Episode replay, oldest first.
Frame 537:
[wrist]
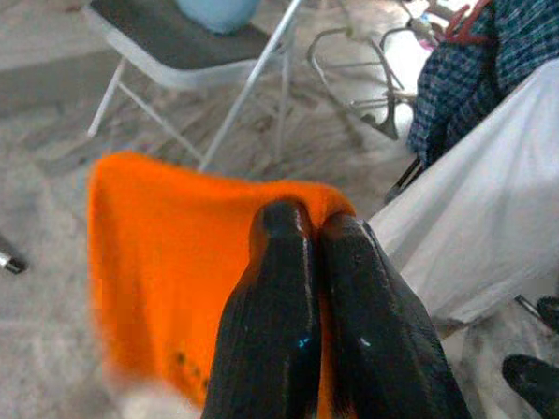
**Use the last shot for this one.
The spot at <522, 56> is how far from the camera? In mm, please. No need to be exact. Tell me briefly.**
Roughly 513 mm from the viewpoint.

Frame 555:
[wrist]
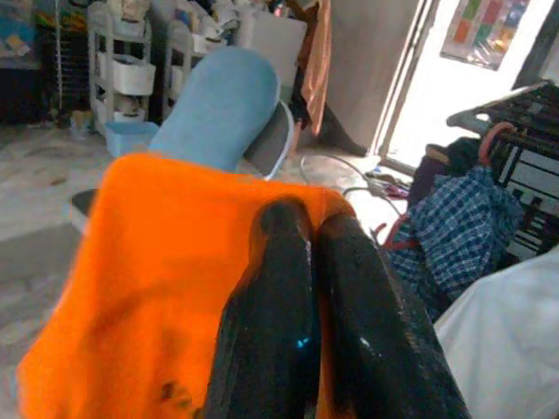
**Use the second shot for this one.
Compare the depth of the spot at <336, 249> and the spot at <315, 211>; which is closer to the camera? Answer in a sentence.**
That would be the spot at <336, 249>.

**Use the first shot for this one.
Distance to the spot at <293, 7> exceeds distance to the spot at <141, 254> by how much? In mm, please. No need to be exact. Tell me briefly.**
Looks like 683 mm.

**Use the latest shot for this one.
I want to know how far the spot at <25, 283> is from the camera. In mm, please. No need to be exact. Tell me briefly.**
Estimated at 1157 mm.

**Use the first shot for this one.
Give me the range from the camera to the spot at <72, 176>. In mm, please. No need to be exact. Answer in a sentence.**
Its depth is about 993 mm.

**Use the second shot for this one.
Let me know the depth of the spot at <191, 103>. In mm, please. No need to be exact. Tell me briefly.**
Around 1009 mm.

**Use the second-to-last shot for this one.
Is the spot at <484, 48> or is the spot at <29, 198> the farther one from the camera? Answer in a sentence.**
My answer is the spot at <29, 198>.

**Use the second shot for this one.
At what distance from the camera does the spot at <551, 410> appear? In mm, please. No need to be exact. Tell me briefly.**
About 628 mm from the camera.

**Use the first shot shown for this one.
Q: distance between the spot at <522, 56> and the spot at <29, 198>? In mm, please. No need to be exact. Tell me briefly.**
About 1052 mm.

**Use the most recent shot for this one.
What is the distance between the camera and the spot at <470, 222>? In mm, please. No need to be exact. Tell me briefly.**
About 594 mm from the camera.

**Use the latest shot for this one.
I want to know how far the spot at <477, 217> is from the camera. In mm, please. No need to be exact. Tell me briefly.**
Looks like 595 mm.

